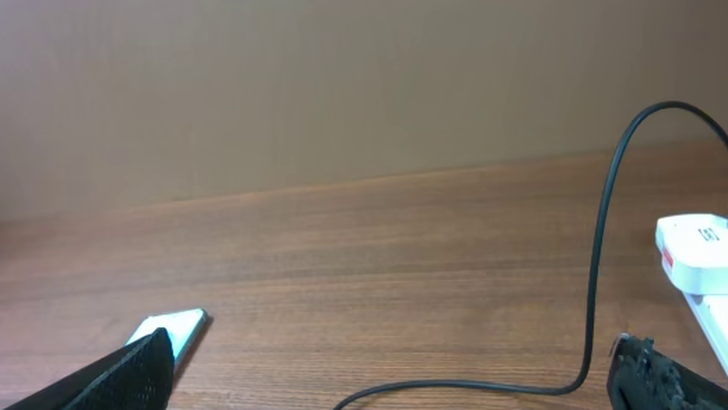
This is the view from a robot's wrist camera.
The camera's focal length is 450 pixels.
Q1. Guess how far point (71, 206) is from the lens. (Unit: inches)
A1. ~32.2 inches

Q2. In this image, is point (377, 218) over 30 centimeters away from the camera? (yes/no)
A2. yes

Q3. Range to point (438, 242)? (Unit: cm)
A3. ~46.3 centimeters

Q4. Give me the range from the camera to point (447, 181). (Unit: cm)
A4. ~58.3 centimeters

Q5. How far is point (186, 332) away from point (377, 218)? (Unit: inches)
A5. ~9.2 inches

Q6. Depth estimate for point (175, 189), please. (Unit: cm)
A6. ~74.9 centimeters

